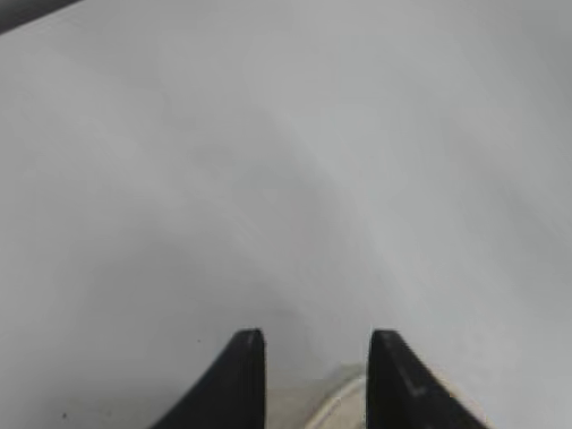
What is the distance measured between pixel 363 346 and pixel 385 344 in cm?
24.5

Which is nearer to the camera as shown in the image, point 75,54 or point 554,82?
point 75,54

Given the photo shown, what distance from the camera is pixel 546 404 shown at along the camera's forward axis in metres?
0.375

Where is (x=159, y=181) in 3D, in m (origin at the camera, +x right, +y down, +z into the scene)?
(-0.074, -0.019, 0.329)

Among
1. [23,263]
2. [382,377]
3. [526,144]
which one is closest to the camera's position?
[382,377]

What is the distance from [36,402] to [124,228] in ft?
0.321

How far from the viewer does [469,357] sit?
0.365 metres

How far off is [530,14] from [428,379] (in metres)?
0.454

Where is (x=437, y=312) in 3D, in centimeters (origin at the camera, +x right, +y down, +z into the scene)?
(10.1, 6.5, 36.5)

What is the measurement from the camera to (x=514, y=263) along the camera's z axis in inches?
15.56

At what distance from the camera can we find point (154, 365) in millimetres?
304

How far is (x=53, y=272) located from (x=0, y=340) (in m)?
0.041

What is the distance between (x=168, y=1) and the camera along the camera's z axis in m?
0.359

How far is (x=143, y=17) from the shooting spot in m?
0.351

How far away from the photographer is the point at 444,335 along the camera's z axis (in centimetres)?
36.3

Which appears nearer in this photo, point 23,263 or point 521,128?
point 23,263

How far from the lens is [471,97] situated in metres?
0.420

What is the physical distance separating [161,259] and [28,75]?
127 mm

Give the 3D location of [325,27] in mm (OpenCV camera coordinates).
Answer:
(28, -131, 392)

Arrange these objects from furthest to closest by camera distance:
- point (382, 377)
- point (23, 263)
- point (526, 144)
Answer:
point (526, 144), point (23, 263), point (382, 377)

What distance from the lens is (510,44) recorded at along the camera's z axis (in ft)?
1.462

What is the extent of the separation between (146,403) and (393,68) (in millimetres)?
277
